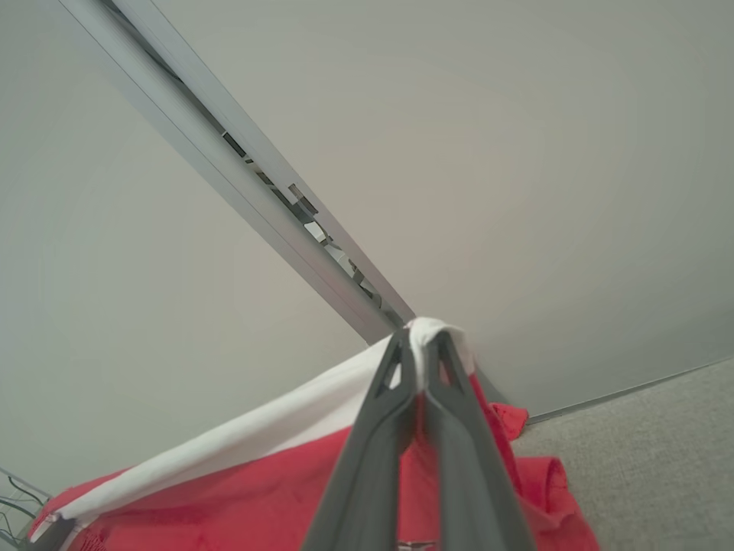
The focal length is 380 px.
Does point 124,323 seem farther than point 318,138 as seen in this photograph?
Yes

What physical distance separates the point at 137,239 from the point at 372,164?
0.26 m

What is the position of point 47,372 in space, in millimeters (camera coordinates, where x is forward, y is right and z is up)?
(623, -495, -150)

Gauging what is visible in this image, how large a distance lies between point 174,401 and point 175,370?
84 mm

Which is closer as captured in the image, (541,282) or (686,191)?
(686,191)

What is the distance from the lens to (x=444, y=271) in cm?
34.8

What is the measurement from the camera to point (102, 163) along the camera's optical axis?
36.5 centimetres

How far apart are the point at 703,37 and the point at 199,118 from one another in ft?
1.21

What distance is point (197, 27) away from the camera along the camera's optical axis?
0.931 feet

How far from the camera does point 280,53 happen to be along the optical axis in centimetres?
27.7

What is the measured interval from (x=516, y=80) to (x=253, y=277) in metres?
0.30

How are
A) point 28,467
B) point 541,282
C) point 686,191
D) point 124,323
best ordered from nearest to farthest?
1. point 686,191
2. point 541,282
3. point 124,323
4. point 28,467

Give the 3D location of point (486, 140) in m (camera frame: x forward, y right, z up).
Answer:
(0.268, 0.088, 0.100)

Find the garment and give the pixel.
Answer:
(231, 497)

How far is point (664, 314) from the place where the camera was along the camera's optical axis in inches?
11.98

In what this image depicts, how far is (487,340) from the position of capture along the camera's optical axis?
38.2 centimetres

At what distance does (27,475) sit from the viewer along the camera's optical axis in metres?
0.80

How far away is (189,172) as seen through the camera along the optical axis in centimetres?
34.9
